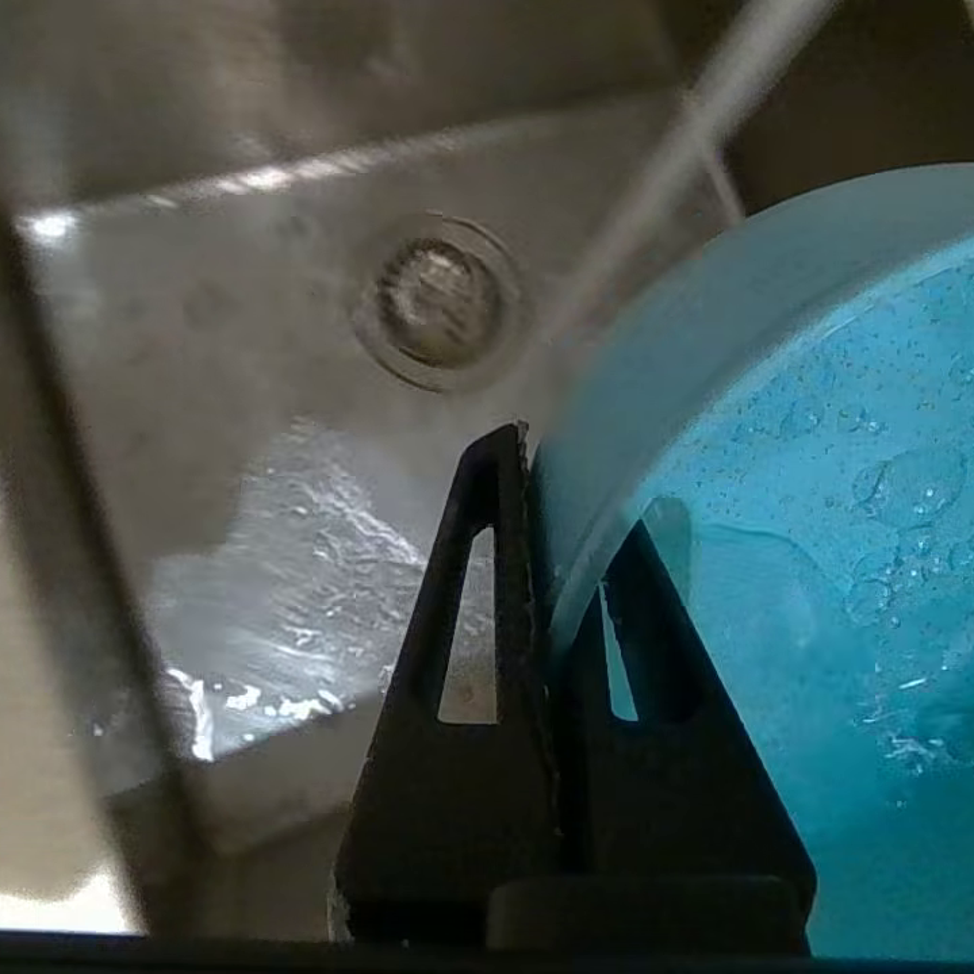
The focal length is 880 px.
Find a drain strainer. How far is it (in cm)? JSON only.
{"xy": [438, 313], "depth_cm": 57.3}
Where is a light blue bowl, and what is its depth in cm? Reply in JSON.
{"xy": [938, 414], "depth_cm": 14.8}
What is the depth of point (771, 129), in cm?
57.4
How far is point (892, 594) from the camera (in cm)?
16.2
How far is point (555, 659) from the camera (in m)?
0.095
